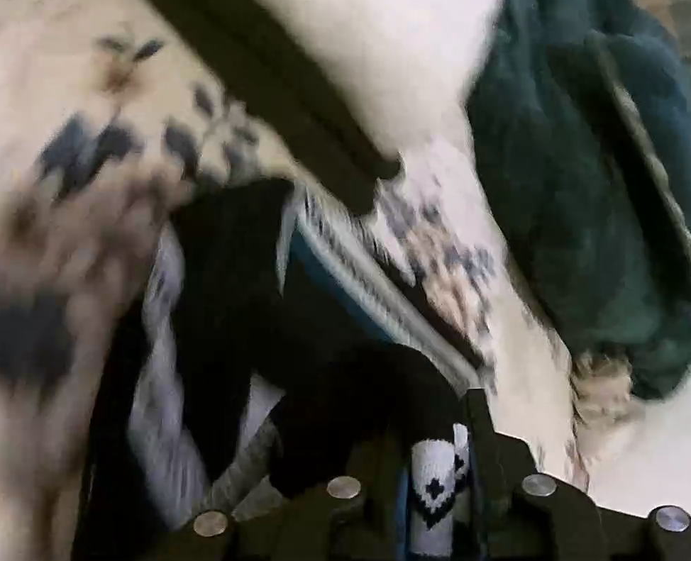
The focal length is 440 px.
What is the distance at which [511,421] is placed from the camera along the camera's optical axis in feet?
1.533

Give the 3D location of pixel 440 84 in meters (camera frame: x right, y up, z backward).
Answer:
(0.052, 0.118, -0.236)

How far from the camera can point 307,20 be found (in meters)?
0.203

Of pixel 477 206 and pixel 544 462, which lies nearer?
pixel 477 206

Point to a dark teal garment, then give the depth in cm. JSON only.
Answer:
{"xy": [587, 175], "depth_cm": 42.2}

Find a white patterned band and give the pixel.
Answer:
(433, 501)

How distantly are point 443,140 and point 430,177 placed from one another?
0.171 ft

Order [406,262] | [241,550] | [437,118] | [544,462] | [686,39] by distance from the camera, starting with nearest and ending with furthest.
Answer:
[241,550], [437,118], [406,262], [544,462], [686,39]

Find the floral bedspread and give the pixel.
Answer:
(26, 90)

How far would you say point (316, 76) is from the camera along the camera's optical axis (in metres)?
0.231

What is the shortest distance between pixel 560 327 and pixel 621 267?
15.6cm

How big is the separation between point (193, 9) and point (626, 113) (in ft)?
1.427

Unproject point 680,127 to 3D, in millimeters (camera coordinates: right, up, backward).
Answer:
(380, 185, -371)

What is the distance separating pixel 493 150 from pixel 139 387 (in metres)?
0.417

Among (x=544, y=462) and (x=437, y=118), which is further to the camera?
(x=544, y=462)

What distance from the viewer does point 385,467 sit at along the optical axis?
85 millimetres

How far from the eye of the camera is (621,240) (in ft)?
1.413

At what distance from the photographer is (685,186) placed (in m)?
0.386

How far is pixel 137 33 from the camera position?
0.592 ft

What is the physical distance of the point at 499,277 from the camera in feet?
1.494
